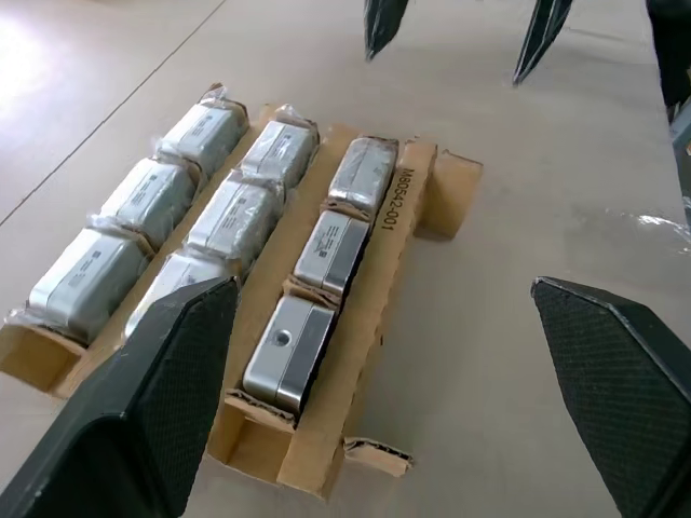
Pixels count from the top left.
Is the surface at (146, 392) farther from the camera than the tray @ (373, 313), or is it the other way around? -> tray @ (373, 313)
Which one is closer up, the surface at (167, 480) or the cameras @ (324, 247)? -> surface at (167, 480)
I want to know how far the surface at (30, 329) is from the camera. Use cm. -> 15.9
